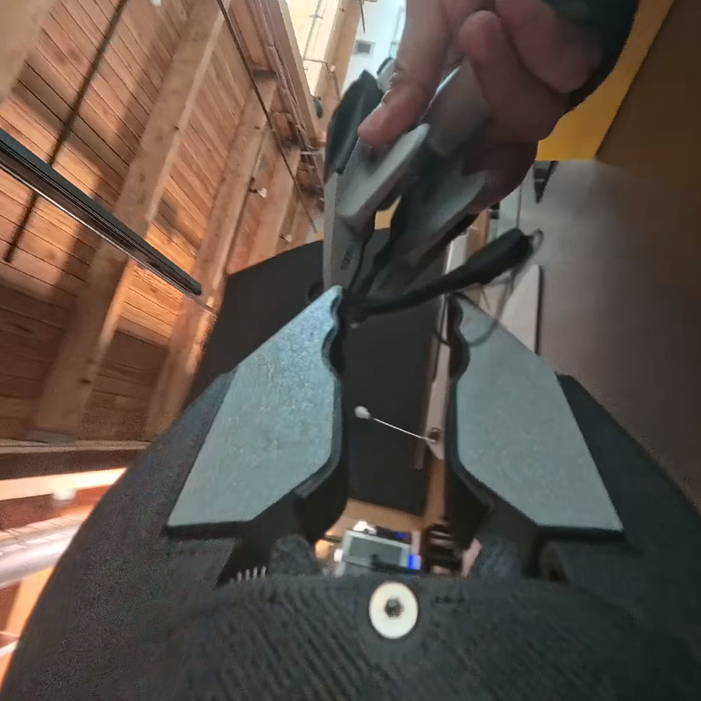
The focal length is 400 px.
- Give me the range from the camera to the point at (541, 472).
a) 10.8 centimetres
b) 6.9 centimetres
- b)
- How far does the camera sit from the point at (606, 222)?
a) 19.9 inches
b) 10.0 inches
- b)
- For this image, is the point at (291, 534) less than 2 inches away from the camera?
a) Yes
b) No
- b)
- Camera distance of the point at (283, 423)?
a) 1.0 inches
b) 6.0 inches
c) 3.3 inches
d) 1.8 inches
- c)
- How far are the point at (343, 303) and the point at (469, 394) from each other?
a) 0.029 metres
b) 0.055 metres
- b)
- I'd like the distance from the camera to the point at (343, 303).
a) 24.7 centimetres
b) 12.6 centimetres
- b)
